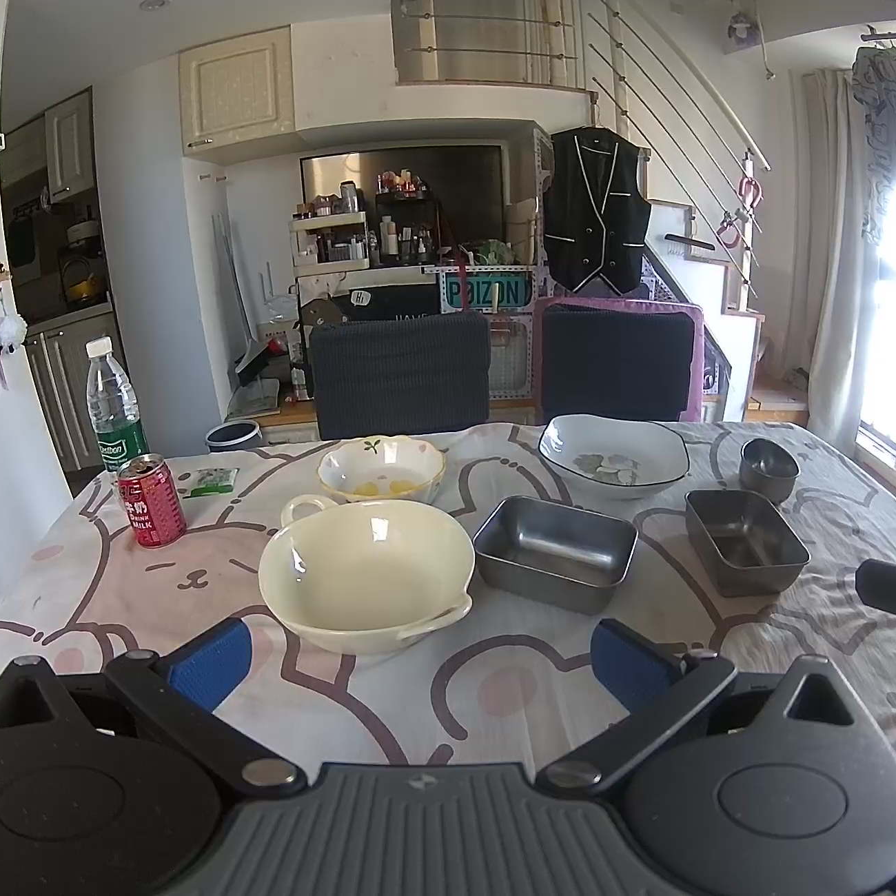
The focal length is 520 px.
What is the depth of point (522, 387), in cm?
225.5
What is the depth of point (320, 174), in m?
2.085
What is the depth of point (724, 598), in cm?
41.5
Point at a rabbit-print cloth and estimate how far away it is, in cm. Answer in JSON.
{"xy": [161, 593], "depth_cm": 46.8}
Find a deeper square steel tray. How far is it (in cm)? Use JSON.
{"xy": [745, 538], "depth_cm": 48.7}
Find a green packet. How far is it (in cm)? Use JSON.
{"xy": [209, 480], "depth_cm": 66.9}
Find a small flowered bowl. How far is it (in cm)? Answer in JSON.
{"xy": [382, 471], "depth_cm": 63.7}
